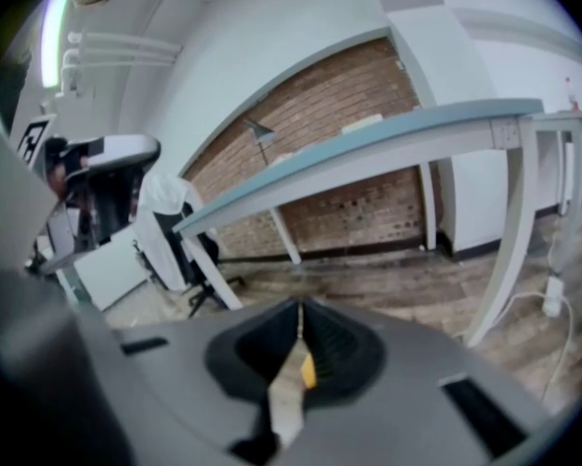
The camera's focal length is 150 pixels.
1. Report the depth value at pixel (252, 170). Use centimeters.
121.2 cm.
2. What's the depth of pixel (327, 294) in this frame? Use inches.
35.1 in.
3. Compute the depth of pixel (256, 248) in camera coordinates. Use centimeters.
166.2 cm.
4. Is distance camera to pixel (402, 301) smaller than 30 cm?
No.
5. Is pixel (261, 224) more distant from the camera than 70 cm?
Yes.
